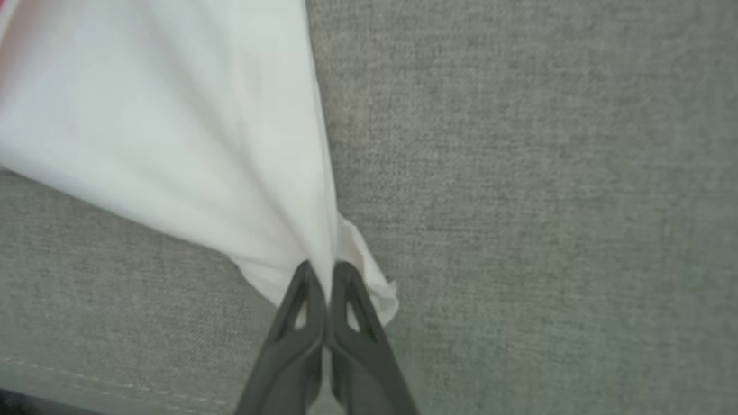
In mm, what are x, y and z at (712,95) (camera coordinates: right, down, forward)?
(72, -23, 103)

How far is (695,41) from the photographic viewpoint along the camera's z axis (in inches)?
3.97

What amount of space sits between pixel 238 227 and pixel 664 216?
0.10m

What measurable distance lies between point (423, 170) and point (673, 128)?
2.10 inches

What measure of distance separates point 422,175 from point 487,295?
0.111ft

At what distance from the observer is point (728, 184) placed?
4.15 inches

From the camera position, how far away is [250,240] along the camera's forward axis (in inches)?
4.23

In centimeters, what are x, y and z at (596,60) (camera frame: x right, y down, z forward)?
(4.8, -3.1, 10.3)

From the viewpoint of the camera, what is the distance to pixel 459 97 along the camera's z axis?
0.11 m

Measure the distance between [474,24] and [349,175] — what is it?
44 mm

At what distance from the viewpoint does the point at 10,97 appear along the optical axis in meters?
0.10

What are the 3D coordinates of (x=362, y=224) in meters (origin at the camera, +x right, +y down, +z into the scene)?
(-0.002, 0.004, 0.113)

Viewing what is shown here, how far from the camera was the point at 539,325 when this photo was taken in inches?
4.44

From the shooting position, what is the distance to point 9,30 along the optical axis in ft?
0.35

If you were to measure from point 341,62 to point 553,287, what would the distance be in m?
0.07

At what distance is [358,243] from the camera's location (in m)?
0.11

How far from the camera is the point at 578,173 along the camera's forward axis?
107 mm

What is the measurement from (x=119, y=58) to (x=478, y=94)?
88 millimetres
